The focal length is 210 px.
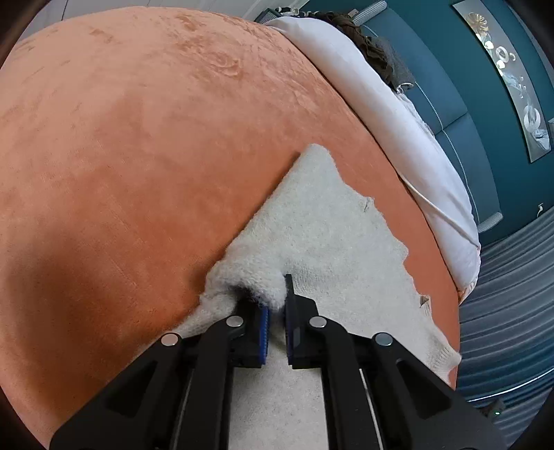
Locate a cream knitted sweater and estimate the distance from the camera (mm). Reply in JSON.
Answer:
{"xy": [322, 222], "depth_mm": 189}

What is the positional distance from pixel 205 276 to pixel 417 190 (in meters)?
0.748

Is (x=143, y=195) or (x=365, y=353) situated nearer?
(x=365, y=353)

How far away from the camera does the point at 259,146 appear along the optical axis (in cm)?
19.0

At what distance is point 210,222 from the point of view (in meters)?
0.130

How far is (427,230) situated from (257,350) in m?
0.814

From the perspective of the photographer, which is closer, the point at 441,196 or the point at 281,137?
the point at 281,137

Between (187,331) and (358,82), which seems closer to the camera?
(187,331)

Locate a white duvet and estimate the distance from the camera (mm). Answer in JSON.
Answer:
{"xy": [391, 114], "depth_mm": 522}

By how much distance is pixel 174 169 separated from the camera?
0.125 metres

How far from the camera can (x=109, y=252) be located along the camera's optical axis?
0.083 metres

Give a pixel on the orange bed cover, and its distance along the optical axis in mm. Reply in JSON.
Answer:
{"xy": [139, 138], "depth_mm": 112}

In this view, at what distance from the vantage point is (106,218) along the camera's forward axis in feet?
0.284

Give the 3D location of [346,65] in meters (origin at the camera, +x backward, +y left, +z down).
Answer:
(-0.491, -0.216, -0.490)

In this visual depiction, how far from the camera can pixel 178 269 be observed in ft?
0.348

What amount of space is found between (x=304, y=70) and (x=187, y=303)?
0.544 meters

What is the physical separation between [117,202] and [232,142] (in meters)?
0.107

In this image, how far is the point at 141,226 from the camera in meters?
0.100

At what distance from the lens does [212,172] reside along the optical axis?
144mm

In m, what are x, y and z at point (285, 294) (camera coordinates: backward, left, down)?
(-0.101, -0.004, 0.034)
